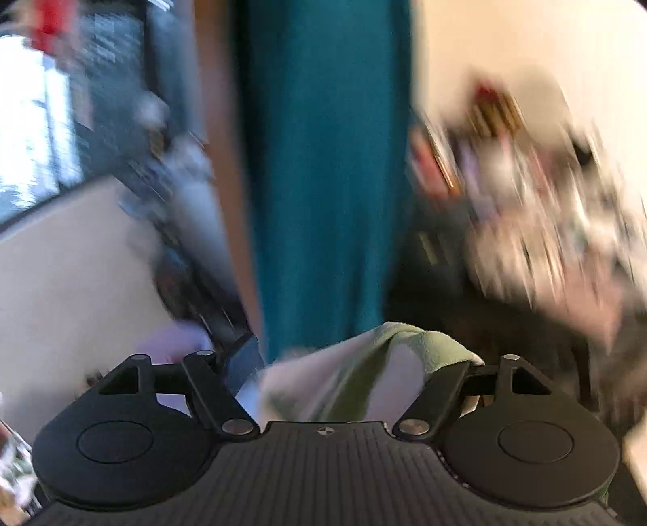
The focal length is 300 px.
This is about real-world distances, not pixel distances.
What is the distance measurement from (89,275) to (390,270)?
144.8 centimetres

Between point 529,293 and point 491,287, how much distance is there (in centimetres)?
8.8

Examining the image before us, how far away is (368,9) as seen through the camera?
31.9 centimetres

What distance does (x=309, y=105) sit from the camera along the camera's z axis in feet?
1.187

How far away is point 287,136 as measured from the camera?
0.380 meters

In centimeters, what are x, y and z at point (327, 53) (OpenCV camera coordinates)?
(0.1, -28.2, 32.7)

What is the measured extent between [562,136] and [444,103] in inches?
15.21

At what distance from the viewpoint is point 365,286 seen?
0.558m

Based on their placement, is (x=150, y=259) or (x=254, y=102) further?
(x=150, y=259)

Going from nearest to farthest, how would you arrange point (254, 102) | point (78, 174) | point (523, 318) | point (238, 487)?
point (238, 487) < point (254, 102) < point (523, 318) < point (78, 174)

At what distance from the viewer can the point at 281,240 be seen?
1.579 ft

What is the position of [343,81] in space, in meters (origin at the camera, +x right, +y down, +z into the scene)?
(0.022, -0.250, 0.353)

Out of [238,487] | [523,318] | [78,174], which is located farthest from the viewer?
[78,174]

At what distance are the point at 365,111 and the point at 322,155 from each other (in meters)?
0.093

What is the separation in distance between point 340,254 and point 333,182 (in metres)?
0.126

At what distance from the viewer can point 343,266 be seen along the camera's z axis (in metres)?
0.512

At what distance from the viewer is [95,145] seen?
113.3 cm

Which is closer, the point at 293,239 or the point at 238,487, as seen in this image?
the point at 238,487

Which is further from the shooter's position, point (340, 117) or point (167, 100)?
point (167, 100)

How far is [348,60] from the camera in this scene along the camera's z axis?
1.124ft

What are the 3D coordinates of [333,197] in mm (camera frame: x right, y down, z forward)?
(10, -100, 440)

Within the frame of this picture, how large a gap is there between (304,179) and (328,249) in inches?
4.95

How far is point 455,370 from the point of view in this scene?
0.084 meters
